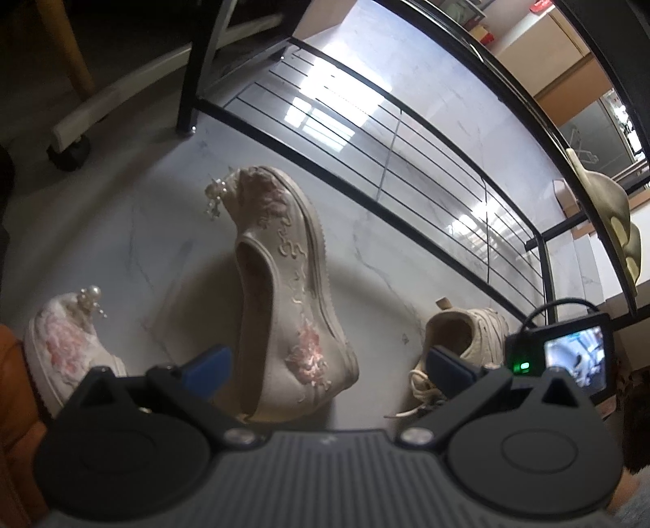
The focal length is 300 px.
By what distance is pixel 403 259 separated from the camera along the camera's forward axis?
416mm

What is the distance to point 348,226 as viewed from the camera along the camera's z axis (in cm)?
38.8

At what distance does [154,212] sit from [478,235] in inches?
21.68

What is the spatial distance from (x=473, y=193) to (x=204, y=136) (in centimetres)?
56.5

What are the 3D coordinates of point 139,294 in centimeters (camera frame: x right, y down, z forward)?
(-17.4, 1.6, 24.1)

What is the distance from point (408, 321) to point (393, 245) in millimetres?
110

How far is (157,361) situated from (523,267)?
2.482 ft

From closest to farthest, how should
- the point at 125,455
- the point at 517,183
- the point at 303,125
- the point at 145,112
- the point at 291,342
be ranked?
the point at 125,455 → the point at 291,342 → the point at 145,112 → the point at 303,125 → the point at 517,183

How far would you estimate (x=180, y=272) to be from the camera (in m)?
0.268

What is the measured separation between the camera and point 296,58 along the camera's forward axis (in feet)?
1.623

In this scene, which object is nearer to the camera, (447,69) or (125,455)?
(125,455)

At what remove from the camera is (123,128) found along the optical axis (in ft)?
0.920

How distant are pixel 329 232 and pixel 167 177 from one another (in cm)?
20.7

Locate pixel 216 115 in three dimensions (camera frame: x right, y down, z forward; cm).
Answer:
(-12.7, -18.5, 29.3)

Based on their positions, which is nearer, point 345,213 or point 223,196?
point 223,196

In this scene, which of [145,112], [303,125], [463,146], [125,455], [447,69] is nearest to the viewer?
[125,455]

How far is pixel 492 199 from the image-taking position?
0.663 m

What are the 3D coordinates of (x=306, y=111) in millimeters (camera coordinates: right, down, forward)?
(-34, -270, 439)

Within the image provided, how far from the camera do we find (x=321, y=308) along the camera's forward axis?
0.264 meters

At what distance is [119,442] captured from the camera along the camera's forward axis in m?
0.048

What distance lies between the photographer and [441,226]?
497 millimetres

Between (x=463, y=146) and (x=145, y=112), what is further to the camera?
(x=463, y=146)

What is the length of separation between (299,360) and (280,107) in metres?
0.384
